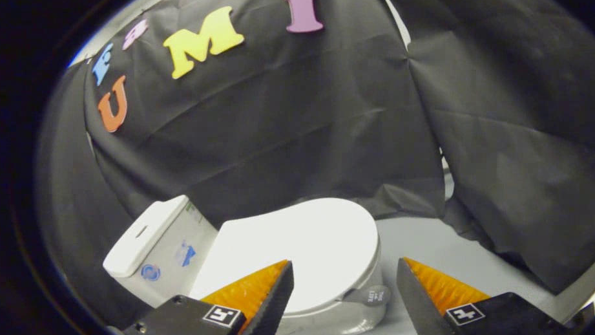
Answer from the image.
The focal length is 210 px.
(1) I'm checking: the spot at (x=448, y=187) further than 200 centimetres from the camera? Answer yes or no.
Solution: no
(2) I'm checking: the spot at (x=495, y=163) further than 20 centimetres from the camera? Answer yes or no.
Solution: yes
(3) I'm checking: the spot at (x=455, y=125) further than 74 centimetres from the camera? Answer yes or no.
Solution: no
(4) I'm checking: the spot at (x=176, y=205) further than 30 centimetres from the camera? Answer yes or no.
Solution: yes
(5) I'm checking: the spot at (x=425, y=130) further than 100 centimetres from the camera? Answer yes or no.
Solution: no
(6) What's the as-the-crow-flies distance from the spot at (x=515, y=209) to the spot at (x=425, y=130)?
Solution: about 20.3 inches
